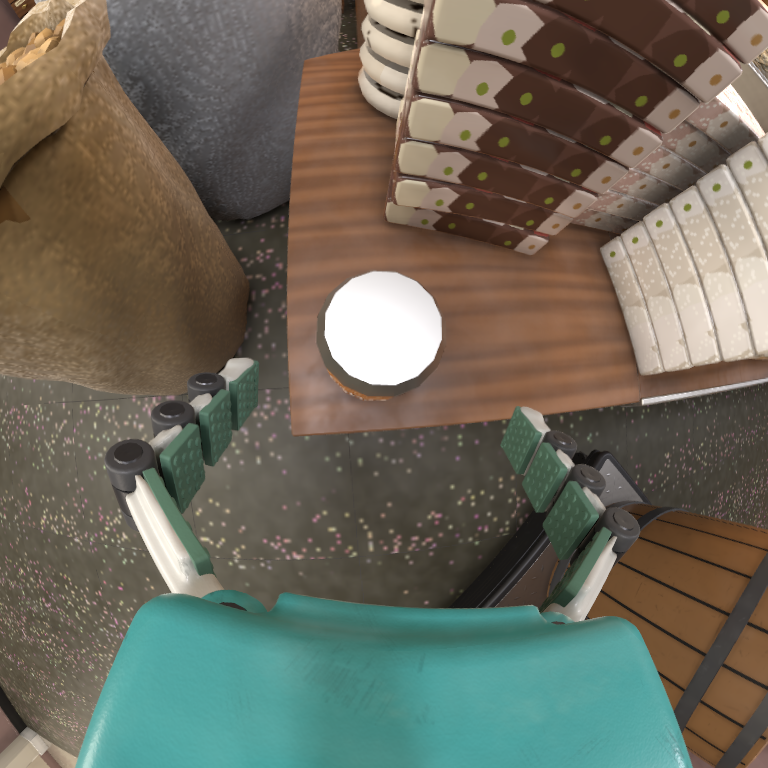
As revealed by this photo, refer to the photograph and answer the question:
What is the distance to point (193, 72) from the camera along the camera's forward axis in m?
0.286

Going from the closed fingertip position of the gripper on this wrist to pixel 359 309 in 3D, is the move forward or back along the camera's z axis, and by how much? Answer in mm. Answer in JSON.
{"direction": "forward", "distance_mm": 53}

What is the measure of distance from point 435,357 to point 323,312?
7.5 cm

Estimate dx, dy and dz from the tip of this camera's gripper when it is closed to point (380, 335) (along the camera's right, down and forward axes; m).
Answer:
(-0.004, -0.039, 0.053)

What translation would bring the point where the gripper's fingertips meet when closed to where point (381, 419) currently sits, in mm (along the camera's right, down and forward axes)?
(-4, 20, 138)

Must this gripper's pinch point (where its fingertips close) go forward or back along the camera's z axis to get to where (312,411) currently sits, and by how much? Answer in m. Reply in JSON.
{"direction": "forward", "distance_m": 0.133}

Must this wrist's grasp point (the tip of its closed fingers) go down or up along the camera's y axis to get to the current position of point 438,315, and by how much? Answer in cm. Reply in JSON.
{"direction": "up", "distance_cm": 5.2}

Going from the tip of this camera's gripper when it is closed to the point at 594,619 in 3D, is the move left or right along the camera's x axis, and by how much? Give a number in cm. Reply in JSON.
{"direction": "right", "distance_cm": 3.5}

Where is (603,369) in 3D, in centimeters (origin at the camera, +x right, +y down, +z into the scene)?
(23.7, -1.6, 31.5)

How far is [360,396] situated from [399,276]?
9.1 centimetres

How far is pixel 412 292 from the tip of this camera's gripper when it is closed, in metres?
0.089

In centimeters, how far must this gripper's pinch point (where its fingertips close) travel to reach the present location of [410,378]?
5.6

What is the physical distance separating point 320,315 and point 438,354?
0.256 feet

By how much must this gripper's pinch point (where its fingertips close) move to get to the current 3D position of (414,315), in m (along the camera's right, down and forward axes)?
(0.017, -0.052, 0.056)

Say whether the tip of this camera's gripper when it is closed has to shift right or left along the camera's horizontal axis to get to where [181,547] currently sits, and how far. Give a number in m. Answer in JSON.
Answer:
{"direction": "left", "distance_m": 0.041}

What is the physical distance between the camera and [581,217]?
308 mm

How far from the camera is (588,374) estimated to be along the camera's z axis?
312 mm

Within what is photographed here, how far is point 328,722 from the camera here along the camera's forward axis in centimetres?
2.3

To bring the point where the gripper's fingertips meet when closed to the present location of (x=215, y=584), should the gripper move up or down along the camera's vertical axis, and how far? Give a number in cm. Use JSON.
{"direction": "down", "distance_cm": 3.1}

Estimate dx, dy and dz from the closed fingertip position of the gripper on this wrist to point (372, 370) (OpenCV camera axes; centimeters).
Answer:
(-0.8, -1.8, 5.0)
